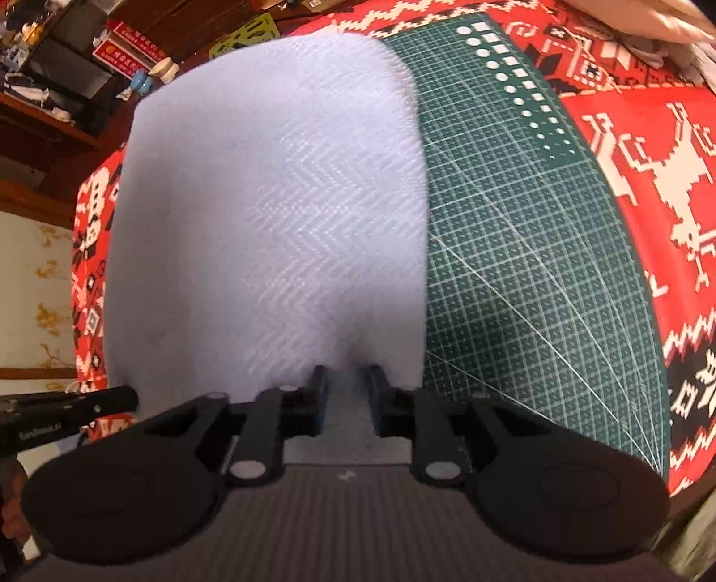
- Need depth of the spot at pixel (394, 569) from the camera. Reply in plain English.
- The z-distance from the camera to the spot at pixel (394, 569) is 3 centimetres.
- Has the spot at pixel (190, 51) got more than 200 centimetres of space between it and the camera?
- No.
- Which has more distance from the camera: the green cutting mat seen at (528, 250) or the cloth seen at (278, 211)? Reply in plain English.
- As for the cloth seen at (278, 211) and the green cutting mat seen at (528, 250), the farther away is the green cutting mat.
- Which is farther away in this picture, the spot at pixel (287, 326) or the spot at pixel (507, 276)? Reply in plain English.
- As for the spot at pixel (287, 326) and the spot at pixel (507, 276), the farther away is the spot at pixel (507, 276).
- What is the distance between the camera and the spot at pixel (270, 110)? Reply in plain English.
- The spot at pixel (270, 110) lies at roughly 16 centimetres from the camera.
